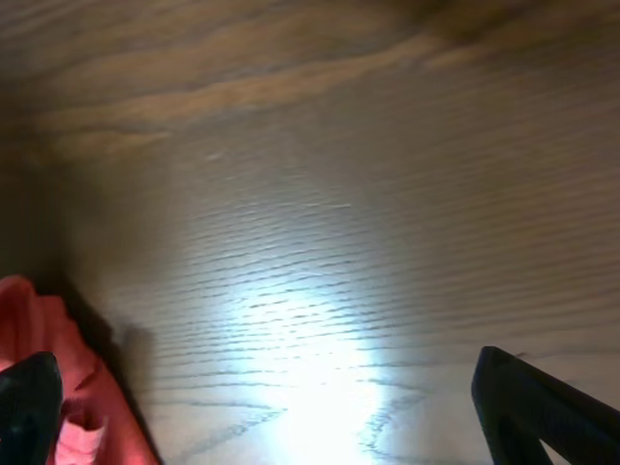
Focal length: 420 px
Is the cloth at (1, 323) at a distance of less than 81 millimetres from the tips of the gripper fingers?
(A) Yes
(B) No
(B) No
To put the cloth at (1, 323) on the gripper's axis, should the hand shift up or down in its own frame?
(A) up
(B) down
(B) down
